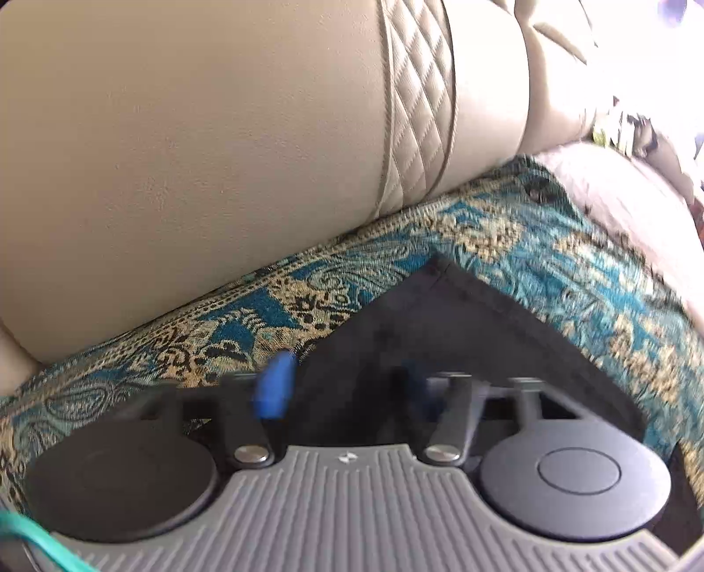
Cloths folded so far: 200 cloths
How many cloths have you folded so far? 200 cloths
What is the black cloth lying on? A teal and gold patterned fabric
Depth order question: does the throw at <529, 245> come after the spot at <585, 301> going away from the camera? Yes.
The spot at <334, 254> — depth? 24.5 cm.
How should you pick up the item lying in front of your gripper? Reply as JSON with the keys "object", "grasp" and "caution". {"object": "black cloth", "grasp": "pinch a corner or edge and lift slowly", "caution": "avoid catching the fabric underneath"}
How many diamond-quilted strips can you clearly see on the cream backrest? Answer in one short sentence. You can clearly see one diamond-quilted strip.
